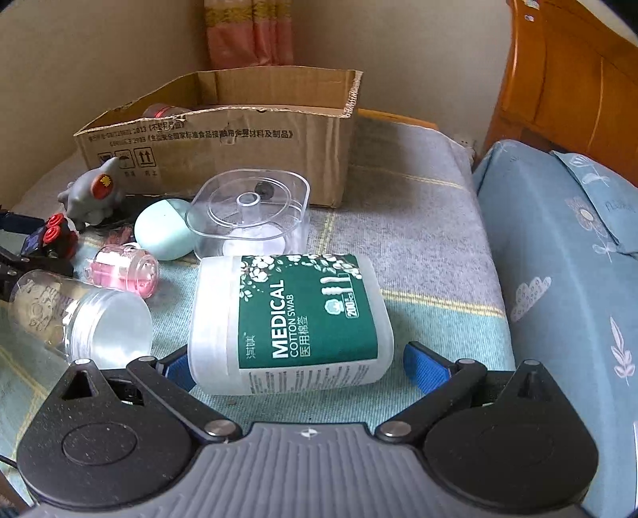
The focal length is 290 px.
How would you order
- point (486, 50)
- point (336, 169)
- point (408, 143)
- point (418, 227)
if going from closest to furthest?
point (336, 169), point (418, 227), point (408, 143), point (486, 50)

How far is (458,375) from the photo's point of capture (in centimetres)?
7.9

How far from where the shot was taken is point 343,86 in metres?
0.348

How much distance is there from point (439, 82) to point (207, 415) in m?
1.127

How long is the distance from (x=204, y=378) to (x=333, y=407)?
65mm

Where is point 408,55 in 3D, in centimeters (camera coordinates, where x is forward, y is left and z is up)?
(76.7, -33.4, 73.9)

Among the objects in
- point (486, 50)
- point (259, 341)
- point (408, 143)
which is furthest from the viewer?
point (486, 50)

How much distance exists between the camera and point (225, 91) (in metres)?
0.372

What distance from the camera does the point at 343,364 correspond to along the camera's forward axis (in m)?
0.113

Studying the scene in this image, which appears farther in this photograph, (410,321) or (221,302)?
(410,321)

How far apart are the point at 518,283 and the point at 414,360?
560 mm

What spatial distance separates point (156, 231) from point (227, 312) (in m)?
0.114

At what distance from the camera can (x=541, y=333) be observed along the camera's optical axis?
39.6 cm

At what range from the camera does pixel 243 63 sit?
2.128 ft

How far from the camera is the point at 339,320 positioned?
11.6cm

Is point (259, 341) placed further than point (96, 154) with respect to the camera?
No

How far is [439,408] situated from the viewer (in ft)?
0.206

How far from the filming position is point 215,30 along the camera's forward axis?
1.839 ft

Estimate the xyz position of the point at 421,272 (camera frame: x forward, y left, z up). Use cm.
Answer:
(19.0, -7.5, 0.0)

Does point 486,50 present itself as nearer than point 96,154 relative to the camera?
No

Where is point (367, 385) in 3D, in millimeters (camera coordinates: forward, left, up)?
(139, -29, -56)

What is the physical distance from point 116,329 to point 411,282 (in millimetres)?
173

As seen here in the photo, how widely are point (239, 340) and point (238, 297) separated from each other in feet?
0.055
